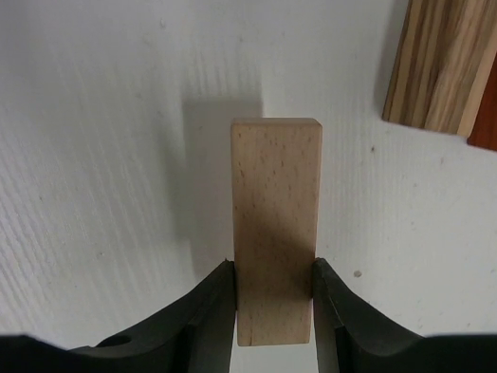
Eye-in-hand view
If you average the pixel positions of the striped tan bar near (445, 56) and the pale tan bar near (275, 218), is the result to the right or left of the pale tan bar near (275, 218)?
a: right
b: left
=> a: right
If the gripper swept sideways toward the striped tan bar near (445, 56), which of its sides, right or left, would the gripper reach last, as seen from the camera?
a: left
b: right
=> b: right
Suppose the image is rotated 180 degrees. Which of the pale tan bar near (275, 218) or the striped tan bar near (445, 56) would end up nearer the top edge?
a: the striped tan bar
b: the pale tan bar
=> b: the pale tan bar
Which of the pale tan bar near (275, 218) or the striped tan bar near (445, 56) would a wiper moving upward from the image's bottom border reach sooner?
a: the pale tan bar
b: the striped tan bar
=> a: the pale tan bar
